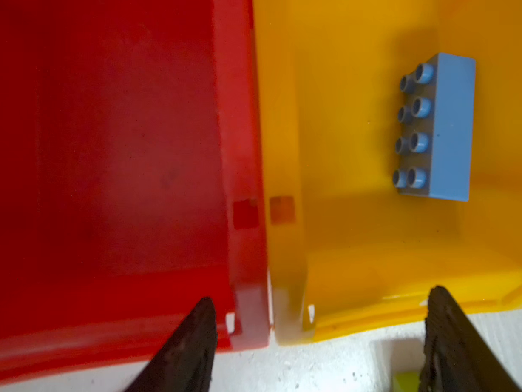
> From the camera's view, which way should the gripper move to get away from the lime green lego at column 404, row 382: right or left?
(1) right (2) left
2
> Which sideways error, right or left from the camera's view, does the lime green lego at column 404, row 382 have when the gripper is the reference?
(1) left (2) right
2
> Moving the blue lego at column 435, row 114 which way, right or left, would make it more off-centre in the picture?
(1) right (2) left
1
